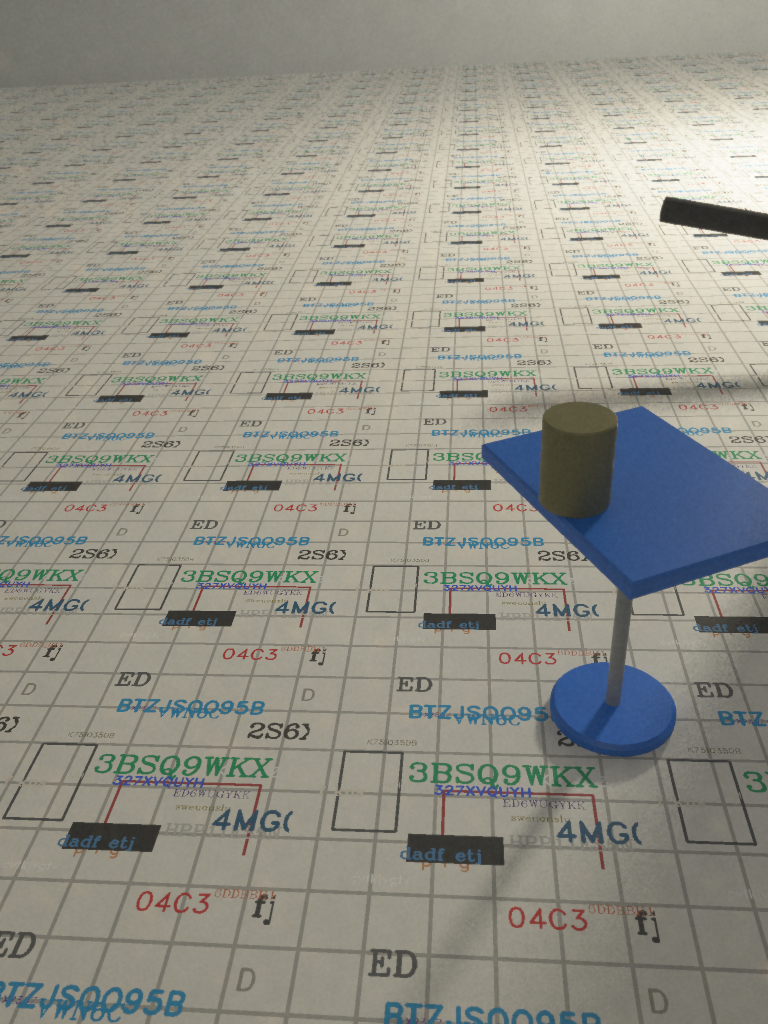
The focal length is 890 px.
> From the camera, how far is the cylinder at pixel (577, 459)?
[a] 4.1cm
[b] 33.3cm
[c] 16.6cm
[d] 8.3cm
b
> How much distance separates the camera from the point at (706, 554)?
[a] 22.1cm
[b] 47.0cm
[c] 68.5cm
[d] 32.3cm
d
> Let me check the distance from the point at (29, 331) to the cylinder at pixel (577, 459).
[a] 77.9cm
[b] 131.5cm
a
